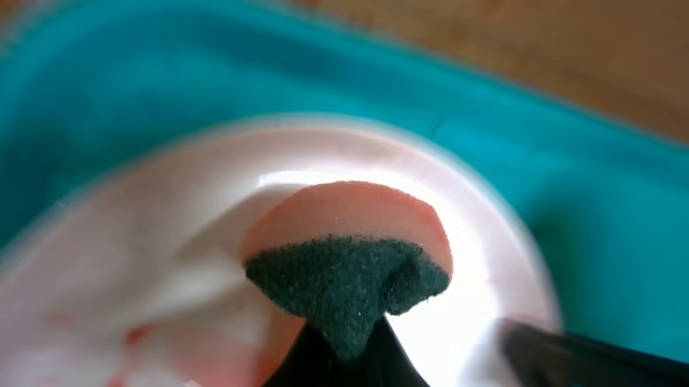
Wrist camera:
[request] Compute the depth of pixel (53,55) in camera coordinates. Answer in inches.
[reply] Looks like 3.8in.
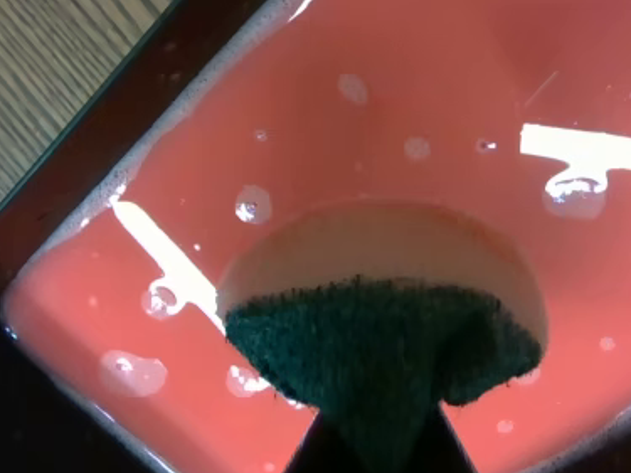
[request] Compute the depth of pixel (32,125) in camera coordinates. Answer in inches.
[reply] Looks like 7.4in.
